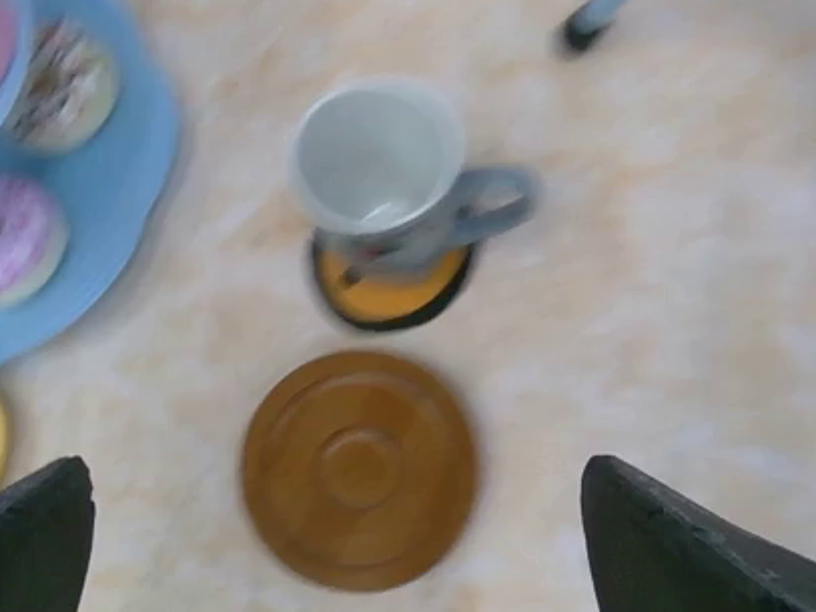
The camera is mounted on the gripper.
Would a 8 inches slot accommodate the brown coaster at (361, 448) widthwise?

yes

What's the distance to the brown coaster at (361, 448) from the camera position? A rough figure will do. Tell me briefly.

Approximately 15 inches.

